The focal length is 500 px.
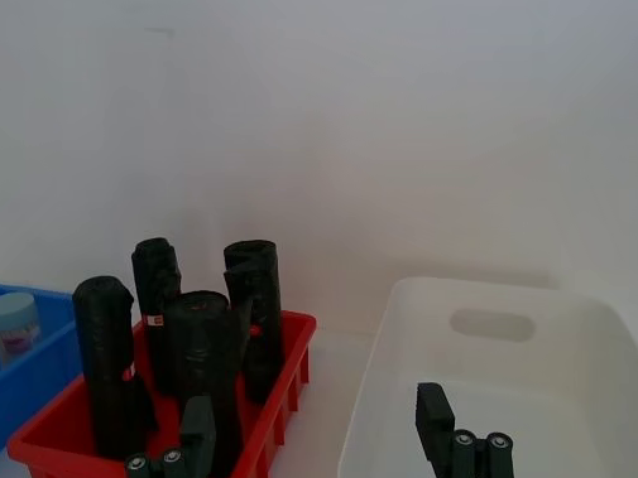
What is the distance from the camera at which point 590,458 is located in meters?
0.417

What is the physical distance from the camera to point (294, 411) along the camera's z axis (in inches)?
18.92

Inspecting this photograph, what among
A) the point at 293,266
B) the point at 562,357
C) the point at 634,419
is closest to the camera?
the point at 634,419

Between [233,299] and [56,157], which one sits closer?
[233,299]

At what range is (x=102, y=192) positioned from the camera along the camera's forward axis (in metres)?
0.644

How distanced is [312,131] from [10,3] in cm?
39.4

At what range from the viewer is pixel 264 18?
0.518 meters

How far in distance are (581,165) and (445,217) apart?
13.9cm

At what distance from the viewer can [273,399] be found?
0.394 m

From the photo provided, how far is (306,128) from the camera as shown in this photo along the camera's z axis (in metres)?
0.548

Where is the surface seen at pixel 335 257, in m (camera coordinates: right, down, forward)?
(0.019, 0.023, 0.596)

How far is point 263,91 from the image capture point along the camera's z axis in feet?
1.791

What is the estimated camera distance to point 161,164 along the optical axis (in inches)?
23.98

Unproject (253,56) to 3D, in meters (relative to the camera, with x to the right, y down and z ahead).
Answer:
(-0.071, -0.196, 0.534)

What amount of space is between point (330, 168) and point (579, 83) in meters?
0.254

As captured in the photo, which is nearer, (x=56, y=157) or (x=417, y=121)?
(x=417, y=121)

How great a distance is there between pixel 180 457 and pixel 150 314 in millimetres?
350

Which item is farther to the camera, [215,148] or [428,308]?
[215,148]

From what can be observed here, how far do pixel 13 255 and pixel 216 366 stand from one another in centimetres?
54.3

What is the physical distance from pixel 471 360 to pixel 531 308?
0.264ft

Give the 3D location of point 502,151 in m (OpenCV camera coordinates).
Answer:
(0.184, -0.087, 0.506)

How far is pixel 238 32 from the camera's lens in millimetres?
530

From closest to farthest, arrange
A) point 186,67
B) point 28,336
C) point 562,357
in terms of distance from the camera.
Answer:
1. point 562,357
2. point 28,336
3. point 186,67
